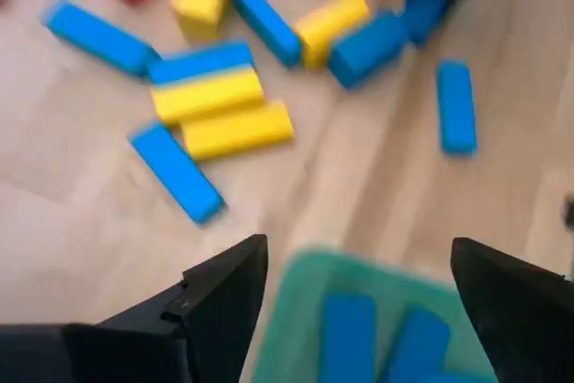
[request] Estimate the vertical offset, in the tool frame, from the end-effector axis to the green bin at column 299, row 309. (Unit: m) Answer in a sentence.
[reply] In the gripper's frame, the vertical correction needed to align with the green bin at column 299, row 309 is 0.103 m down.
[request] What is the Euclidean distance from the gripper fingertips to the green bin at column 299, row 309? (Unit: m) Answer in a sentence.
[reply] Measured from the fingertips, the green bin at column 299, row 309 is 0.150 m away.
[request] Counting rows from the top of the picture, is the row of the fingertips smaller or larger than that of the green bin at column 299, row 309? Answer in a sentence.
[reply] The row number is smaller for the fingertips.
